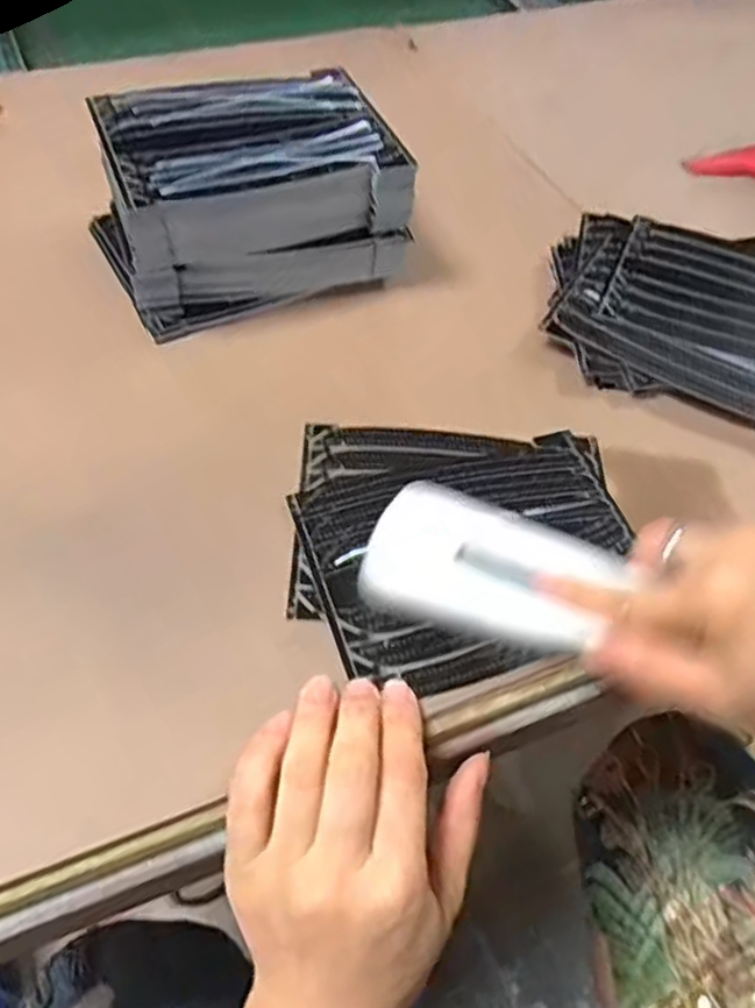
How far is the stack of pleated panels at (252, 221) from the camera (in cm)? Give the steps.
Endpoints: (89, 223), (410, 221)
Physical span ~ 19.5 cm
Apparent span = sqrt((410 - 89)**2 + (223 - 221)**2) = 321 px
Focal length ~ 800 px
Depth = focal length * physical span / apparent span = 800 * 19.5 / 321 = 48.6 cm
